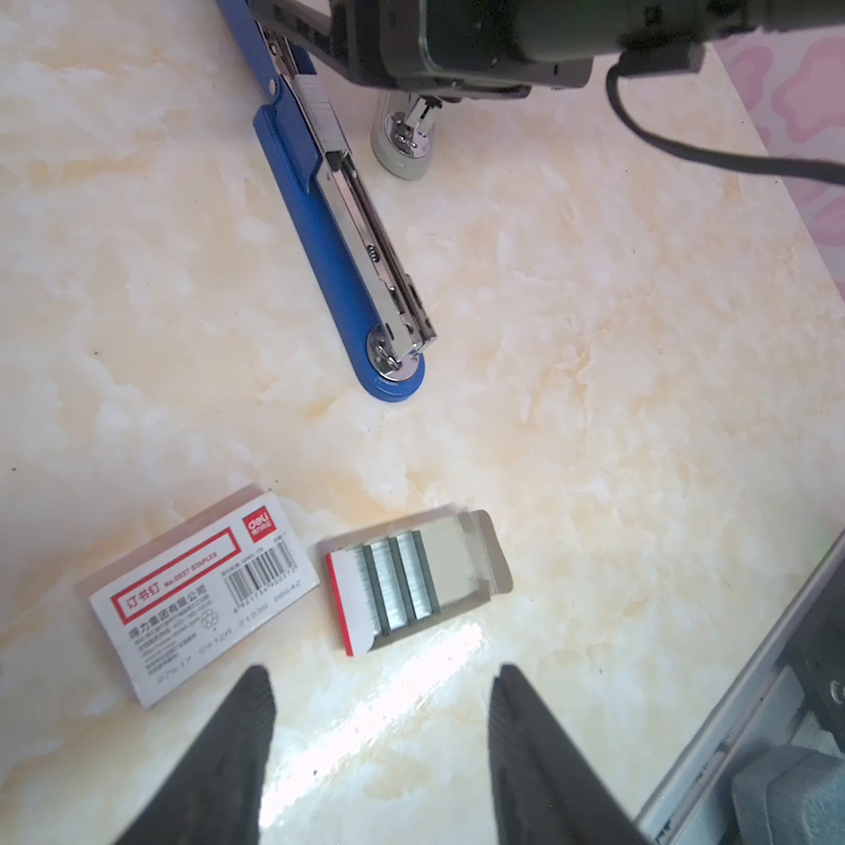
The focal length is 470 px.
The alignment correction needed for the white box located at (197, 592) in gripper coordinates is 0.06 m left and 0.04 m down.
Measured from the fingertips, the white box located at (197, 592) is 0.10 m away.
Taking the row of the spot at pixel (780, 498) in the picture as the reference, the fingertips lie below it.
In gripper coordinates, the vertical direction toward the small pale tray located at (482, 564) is down.
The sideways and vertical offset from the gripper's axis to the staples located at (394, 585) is 0.01 m right and 0.07 m down.
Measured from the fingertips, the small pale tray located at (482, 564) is 0.14 m away.
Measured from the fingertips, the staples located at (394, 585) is 0.12 m away.
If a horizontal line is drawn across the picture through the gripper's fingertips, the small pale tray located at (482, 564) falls above it.
